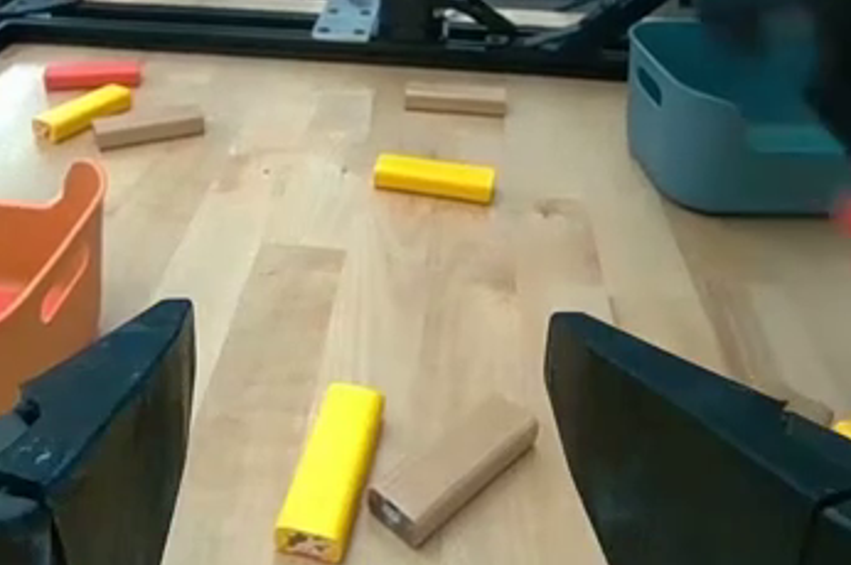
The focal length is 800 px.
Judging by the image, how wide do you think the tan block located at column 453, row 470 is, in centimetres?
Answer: 2.4 cm
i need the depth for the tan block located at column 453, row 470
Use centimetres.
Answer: 30.2 cm
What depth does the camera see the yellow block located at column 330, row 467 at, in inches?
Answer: 11.9 in
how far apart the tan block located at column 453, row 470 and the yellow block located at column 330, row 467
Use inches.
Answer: 1.8 in
